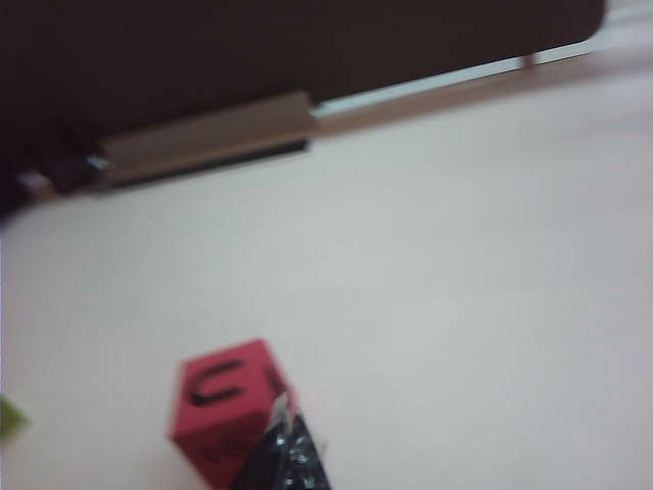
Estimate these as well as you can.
> Work out how far the spot at column 143, row 224 is from the camera's viewpoint. Report lengths in meters. Digits only.
0.596
> How far away does the spot at column 452, row 185 sit from the point where this was shot? Report lengths in meters. Digits only.
0.455
> Check: the spot at column 83, row 127 nearer than 0.58 m to camera?
nope
> In terms of distance from the camera, does the spot at column 514, row 94 exceed the spot at column 562, row 470?
yep
> how much further is the spot at column 462, row 280 than the spot at column 529, row 346 from the cam
Report lengths in meters. Digits only.
0.064
> How far is the spot at column 143, row 224 from the spot at column 514, row 94? Report lengths in meters. Digits only.
0.509
> How long would a straight line from the spot at column 462, row 280 to the spot at column 83, row 127 be? Report lengths in meters. Digits only.
0.718
